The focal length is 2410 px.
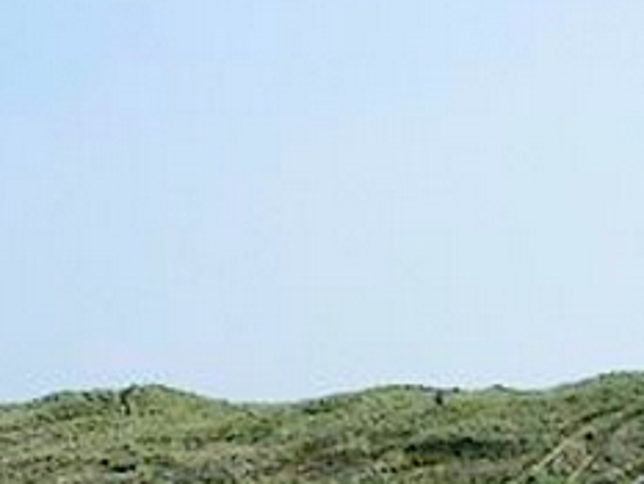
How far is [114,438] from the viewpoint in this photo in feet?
259

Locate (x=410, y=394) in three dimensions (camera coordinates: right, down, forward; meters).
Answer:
(2.81, 5.06, 81.87)

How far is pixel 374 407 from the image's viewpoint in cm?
7830

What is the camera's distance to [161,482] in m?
68.8

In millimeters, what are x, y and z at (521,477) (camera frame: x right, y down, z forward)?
(5036, 6142, 64819)

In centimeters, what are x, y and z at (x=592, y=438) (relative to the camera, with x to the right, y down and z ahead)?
(734, 549, 6963)

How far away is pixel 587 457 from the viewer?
2655 inches

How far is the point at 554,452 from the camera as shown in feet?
223

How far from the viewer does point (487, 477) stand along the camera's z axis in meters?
65.5

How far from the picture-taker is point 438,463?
69.2 m

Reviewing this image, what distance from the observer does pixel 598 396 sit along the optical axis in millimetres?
75346

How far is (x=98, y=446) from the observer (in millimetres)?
77669
